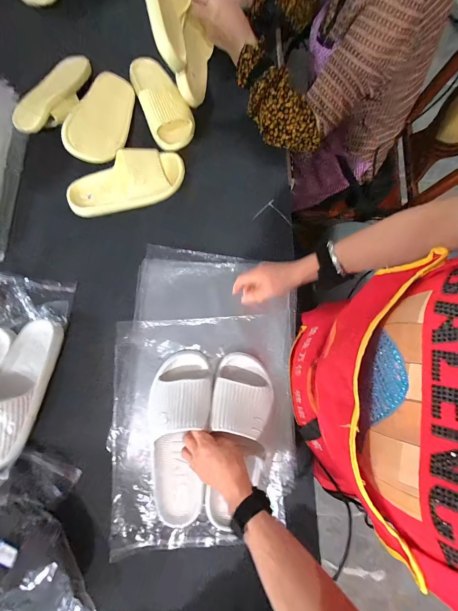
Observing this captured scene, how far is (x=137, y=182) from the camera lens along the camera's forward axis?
22.54 inches

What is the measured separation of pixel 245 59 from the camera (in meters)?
0.555

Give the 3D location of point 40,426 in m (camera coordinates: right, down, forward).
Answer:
(-0.322, 0.207, 0.458)

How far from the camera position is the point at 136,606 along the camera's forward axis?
42.6 cm

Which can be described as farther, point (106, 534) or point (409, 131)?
point (409, 131)

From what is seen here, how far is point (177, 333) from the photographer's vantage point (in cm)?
52.0

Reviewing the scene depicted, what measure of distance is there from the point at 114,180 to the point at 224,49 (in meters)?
0.376

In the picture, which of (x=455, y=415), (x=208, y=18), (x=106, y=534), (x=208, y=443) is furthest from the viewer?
(x=208, y=18)

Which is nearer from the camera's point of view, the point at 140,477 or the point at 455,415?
the point at 455,415

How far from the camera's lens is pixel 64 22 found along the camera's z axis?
0.804 metres

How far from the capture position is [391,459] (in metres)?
0.169

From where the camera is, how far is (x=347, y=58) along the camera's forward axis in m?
0.504

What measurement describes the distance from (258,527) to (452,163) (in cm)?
110.5

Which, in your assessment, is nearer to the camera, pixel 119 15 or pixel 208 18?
pixel 208 18

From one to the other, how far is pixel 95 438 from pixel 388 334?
52.2 cm

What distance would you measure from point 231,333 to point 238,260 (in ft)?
0.488

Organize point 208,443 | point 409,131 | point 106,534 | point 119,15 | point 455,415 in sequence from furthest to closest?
1. point 409,131
2. point 119,15
3. point 106,534
4. point 208,443
5. point 455,415

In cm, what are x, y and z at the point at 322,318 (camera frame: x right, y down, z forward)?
(15.4, 2.2, 44.0)

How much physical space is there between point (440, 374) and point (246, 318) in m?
0.382

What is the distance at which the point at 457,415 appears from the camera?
0.155 meters

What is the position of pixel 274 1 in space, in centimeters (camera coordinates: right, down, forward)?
(11.8, -78.7, 69.3)

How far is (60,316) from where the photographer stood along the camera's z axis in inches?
20.04

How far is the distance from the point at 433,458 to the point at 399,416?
0.026 m
